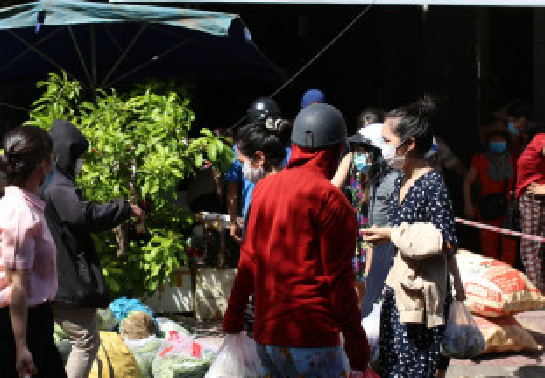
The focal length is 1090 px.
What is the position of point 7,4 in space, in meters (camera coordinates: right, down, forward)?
(-2.80, -1.95, 11.57)

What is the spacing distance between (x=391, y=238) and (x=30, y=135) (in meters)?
1.91

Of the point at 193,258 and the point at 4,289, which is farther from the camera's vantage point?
the point at 193,258

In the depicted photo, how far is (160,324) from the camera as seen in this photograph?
8.05 metres

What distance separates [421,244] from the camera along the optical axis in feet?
17.7

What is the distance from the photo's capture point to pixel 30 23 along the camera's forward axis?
8100 millimetres

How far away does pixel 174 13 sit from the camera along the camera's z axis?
26.8 feet

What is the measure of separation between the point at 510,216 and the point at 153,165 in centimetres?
421

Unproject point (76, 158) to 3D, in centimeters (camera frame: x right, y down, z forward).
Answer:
(-113, -18, 628)

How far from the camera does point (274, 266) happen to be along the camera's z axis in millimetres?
4466

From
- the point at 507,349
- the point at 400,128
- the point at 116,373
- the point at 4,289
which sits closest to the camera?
the point at 4,289

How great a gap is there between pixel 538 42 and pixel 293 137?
898 centimetres

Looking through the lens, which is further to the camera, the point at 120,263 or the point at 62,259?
the point at 120,263

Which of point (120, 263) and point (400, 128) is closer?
point (400, 128)

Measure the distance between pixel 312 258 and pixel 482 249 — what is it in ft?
22.4

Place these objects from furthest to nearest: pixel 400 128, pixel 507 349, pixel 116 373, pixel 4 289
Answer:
pixel 507 349 → pixel 116 373 → pixel 400 128 → pixel 4 289

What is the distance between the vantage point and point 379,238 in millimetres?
5537

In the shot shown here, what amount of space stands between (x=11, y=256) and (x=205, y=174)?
6.05 metres

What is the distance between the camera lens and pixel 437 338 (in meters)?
5.56

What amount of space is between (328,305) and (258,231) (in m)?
0.45

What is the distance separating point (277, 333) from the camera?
4.41 meters

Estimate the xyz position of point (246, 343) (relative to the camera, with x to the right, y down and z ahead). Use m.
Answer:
(-0.11, 0.68, 4.74)

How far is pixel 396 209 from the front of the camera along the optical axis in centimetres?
564
